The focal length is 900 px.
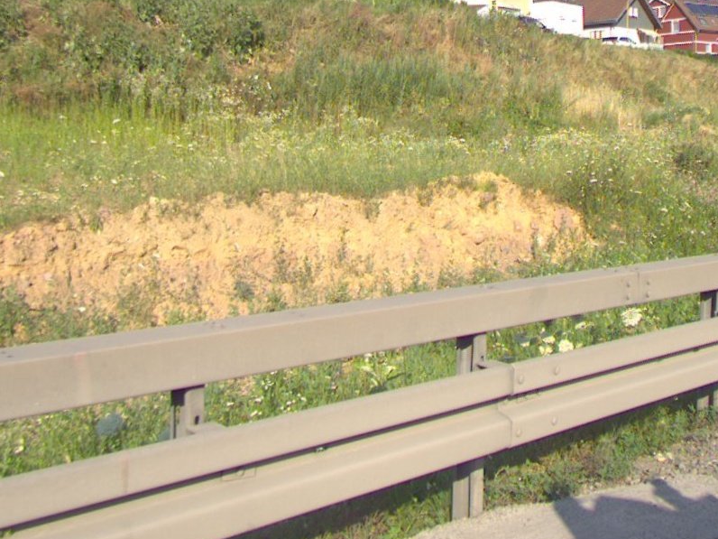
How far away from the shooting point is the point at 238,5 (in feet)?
91.6

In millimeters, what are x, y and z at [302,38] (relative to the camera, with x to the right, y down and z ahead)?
(-1783, -7097, 28078)

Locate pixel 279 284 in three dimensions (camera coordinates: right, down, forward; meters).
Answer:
(-0.84, 0.15, 9.55)

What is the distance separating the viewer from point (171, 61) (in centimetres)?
2287

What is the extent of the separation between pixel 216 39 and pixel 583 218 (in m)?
17.4

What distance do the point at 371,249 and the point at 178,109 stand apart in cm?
1280

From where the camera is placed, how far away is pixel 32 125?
18.8 m

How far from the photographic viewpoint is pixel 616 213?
40.0ft

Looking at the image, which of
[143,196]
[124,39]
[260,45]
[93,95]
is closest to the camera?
[143,196]

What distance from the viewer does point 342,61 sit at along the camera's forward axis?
26402 mm

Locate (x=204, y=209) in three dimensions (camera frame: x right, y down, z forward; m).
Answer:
(-1.65, -0.61, 9.51)

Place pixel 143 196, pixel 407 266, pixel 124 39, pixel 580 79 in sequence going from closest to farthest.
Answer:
pixel 143 196, pixel 407 266, pixel 124 39, pixel 580 79

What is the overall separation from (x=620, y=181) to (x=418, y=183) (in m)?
2.94

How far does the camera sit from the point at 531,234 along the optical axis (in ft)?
38.2

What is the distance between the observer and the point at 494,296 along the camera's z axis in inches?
345

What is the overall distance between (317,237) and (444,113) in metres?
18.0

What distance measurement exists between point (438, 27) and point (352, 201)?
80.1 ft

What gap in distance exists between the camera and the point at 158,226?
9087mm

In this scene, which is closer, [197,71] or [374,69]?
[197,71]

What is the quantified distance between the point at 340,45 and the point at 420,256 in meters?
19.3

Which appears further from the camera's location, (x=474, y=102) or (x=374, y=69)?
(x=474, y=102)

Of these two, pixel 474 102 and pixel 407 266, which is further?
pixel 474 102

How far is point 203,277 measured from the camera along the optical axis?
9070 mm
